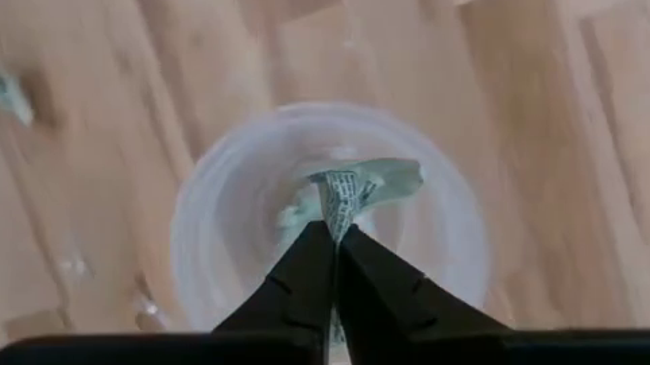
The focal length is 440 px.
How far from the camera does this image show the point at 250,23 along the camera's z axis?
0.193 m

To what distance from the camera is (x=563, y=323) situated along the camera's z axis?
0.199m

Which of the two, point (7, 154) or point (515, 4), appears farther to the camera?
point (7, 154)

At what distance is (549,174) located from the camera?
191 mm

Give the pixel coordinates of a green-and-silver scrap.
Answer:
[359,185]

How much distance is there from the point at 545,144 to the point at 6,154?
0.841 ft

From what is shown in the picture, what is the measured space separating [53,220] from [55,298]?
1.62 inches

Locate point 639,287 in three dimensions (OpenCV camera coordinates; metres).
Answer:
(0.132, 0.044, 0.195)

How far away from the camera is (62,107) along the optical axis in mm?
205

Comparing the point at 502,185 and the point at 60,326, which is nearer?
the point at 502,185

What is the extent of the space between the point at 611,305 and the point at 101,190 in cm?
23.8

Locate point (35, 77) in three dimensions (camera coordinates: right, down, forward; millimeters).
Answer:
(-144, -52, 204)

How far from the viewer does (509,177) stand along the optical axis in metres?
0.193

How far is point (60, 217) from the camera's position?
0.699 ft

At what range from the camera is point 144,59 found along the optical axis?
19.9 cm

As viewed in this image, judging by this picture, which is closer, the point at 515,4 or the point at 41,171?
the point at 515,4

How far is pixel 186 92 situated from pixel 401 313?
6.53 inches

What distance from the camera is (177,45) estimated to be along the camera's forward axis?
197 mm
